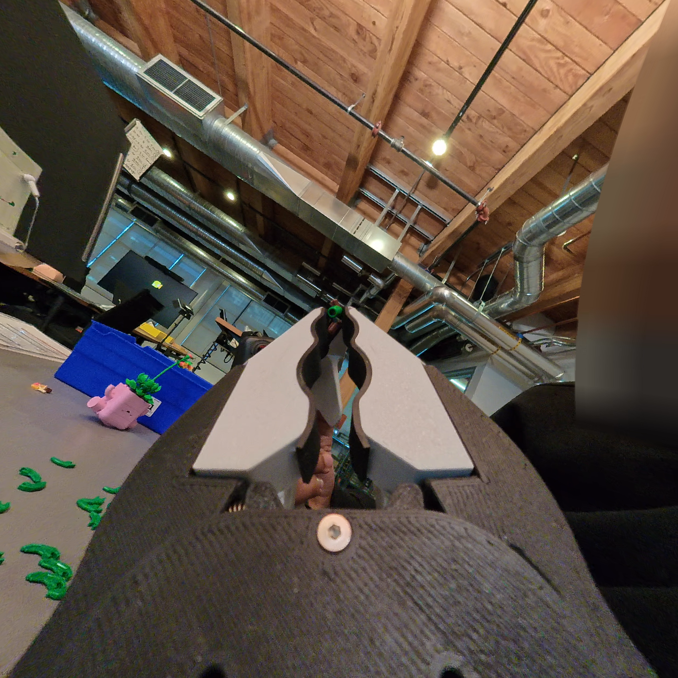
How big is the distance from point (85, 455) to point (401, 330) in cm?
433.6

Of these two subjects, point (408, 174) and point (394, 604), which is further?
point (408, 174)

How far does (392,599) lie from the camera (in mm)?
43

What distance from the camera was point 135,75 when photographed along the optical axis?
2666 mm

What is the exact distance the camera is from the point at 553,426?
301 mm

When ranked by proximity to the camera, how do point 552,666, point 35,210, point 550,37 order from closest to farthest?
point 552,666 → point 35,210 → point 550,37

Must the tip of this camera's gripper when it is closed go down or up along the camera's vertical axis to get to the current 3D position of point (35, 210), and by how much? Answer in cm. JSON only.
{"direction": "up", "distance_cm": 14.4}

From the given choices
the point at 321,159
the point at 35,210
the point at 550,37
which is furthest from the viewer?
the point at 321,159

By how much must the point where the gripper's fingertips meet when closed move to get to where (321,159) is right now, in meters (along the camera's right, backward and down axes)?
(-0.212, -3.232, -2.122)

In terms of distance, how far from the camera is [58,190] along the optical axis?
401mm

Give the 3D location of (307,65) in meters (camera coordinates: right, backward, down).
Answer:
(-0.287, -2.586, -2.483)

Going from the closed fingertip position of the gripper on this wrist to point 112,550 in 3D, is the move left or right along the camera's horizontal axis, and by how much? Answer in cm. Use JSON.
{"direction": "left", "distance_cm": 4.1}

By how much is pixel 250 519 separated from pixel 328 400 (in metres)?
0.148

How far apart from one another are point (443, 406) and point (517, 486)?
25 mm

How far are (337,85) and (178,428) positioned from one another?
3426 mm

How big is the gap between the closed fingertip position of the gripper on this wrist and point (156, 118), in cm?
412.0

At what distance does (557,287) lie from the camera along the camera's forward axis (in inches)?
109.79

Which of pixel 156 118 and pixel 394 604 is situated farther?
pixel 156 118

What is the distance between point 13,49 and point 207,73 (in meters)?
4.101

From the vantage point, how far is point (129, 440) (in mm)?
393

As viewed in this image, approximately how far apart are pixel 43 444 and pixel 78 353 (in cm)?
24.4

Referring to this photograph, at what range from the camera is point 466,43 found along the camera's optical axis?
1.924 m

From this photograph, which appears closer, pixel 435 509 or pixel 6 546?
pixel 435 509

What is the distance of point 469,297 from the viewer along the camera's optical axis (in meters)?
3.388

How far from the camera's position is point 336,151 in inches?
125.90

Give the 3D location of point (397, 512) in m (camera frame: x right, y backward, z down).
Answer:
(0.011, -0.054, 0.033)

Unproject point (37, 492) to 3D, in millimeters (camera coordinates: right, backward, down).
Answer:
(-227, -214, 116)
